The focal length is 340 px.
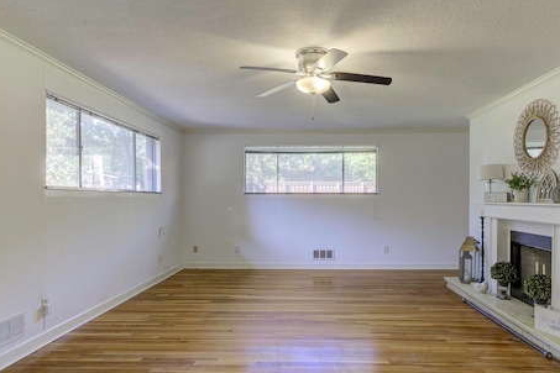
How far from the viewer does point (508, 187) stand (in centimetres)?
358

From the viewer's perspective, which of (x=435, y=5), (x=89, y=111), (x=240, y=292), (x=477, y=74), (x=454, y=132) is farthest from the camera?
(x=454, y=132)

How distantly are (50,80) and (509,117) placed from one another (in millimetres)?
4561

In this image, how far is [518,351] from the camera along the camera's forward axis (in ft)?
8.39

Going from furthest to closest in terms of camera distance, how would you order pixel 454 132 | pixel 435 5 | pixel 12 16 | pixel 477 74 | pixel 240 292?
pixel 454 132 > pixel 240 292 > pixel 477 74 > pixel 12 16 > pixel 435 5

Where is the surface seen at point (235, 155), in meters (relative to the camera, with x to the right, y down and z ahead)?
(-0.75, -0.54, 6.03)

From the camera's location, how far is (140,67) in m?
3.13

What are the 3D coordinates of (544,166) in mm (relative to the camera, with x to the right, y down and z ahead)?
(2529, -192, 3071)

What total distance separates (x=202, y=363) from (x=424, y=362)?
1681 millimetres

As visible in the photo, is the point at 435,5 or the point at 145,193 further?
the point at 145,193

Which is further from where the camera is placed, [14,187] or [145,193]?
[145,193]

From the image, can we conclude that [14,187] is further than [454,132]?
No

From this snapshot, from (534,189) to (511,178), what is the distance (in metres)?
0.41

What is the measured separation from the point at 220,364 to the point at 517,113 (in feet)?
12.5

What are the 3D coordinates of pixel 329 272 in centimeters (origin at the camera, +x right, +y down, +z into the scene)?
(84, 145, 557)

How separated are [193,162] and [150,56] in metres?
3.33

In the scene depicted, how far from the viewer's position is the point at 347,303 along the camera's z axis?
3.92 meters

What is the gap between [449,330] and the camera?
119 inches

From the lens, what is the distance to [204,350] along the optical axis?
278 centimetres

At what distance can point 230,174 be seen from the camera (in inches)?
237

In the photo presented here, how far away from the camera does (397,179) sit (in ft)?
18.7

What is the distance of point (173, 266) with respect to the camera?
18.6 ft

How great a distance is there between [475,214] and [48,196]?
16.0ft
